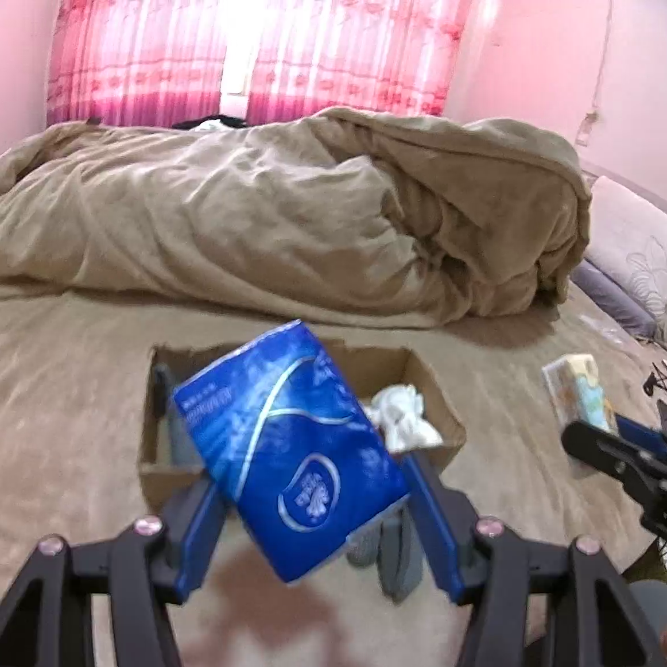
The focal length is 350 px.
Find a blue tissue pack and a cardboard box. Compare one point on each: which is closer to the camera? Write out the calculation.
Blue tissue pack: at (288, 448), depth ≈ 10.0 cm
Cardboard box: at (440, 402), depth ≈ 30.7 cm
Depths: 10.0 < 30.7
Answer: blue tissue pack
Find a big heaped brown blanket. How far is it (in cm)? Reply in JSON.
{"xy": [262, 213], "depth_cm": 42.1}
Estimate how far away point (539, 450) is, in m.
0.369
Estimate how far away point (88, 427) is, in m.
0.282
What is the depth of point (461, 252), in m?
0.494
